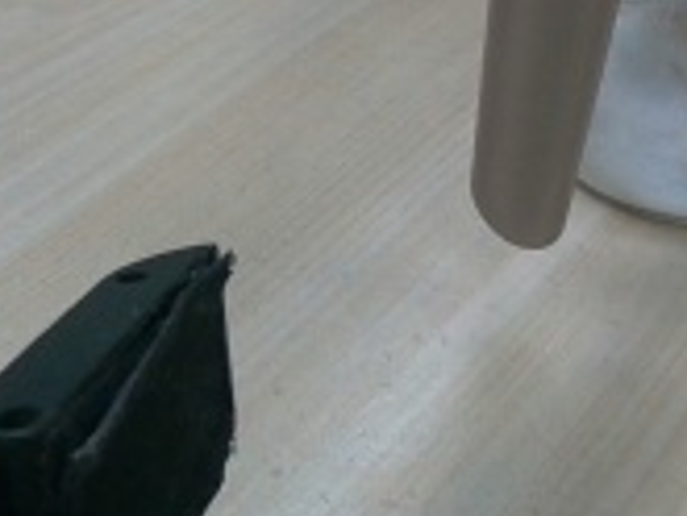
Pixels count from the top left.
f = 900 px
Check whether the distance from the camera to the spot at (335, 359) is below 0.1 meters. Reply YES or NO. NO
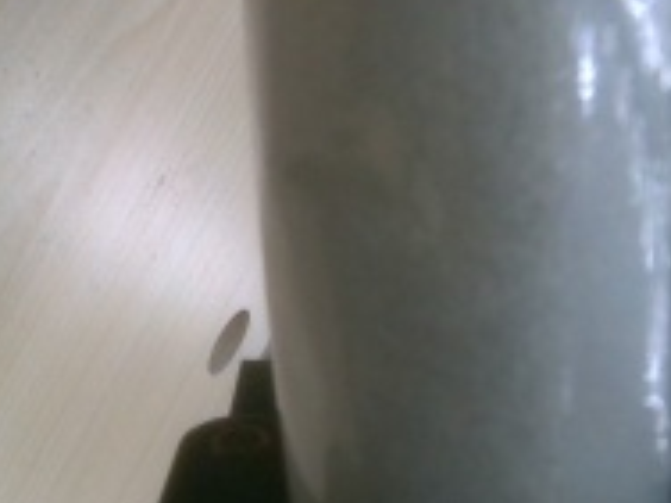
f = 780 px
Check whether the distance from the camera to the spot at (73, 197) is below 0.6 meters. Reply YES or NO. YES
